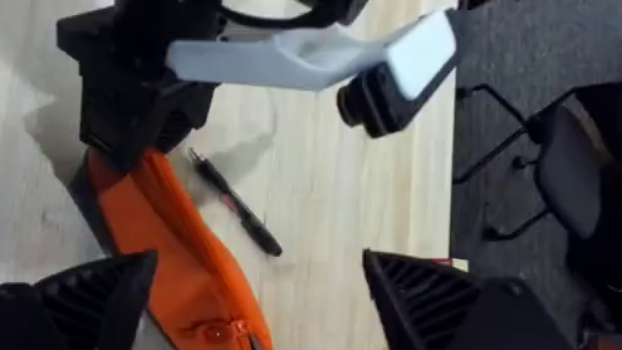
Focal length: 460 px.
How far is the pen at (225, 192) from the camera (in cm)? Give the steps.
Actual span ≈ 14.1 cm
Opposite edges: (189, 149), (278, 256)
Span in the image = √((278 − 189)² + (256 − 149)²) = 139 px
Distance = focal length × actual span / span in the image = 460 × 14.1 / 139 = 46.7 cm
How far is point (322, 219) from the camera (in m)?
0.528
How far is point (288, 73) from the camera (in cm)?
21.3
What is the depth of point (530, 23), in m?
2.681
